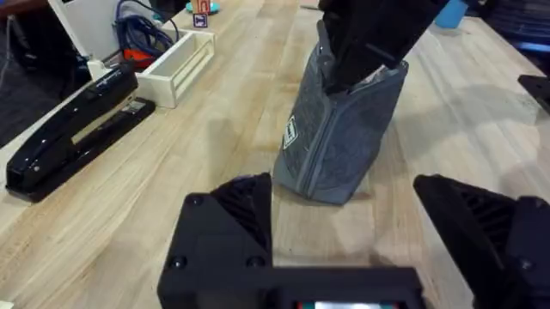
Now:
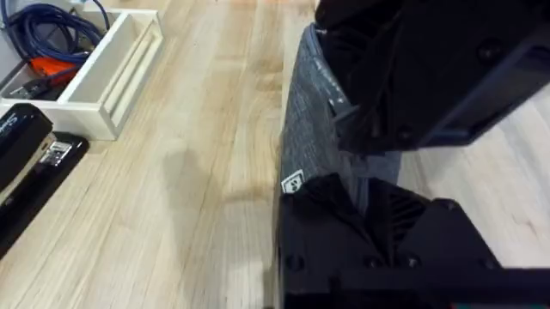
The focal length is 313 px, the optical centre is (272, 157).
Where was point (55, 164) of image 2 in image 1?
[132, 113]
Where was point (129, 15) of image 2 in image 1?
[193, 34]
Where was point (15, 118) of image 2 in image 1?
[119, 72]
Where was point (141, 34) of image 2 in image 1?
[199, 48]
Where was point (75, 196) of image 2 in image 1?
[143, 135]
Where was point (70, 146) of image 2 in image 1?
[143, 104]
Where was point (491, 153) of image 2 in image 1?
[455, 146]
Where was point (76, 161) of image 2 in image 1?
[145, 116]
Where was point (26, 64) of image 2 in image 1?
[121, 52]
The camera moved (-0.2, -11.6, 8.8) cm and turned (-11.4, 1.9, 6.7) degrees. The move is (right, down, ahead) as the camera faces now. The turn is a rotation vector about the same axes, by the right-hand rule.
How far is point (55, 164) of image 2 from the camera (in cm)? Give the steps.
Same point in image 1: (132, 113)
Lens distortion: small
Without the rotation = (132, 113) rotated by (11.4, -1.9, -6.7) degrees = (104, 64)
Disparity in y = 64 - 164 = -100 px
Pixels from centre = 64 - 157 = -93 px
Depth = (focal length × move down - pixels from centre × move ahead) / disparity = (313 × (-11.6) - (-93) × 8.8) / (-100) = (-3630.8 - (-818.4)) / (-100) = -2812.4 / (-100) = 28.1 cm
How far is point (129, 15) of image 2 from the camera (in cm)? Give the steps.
Same point in image 1: (193, 34)
Lens distortion: small
Without the rotation = (193, 34) rotated by (11.4, -1.9, -6.7) degrees = (154, -34)
Disparity in y = -34 - 15 = -49 px
Pixels from centre = -34 - 157 = -191 px
Depth = (focal length × move down - pixels from centre × move ahead) / disparity = (313 × (-11.6) - (-191) × 8.8) / (-49) = (-3630.8 - (-1680.8)) / (-49) = -1950 / (-49) = 39.8 cm
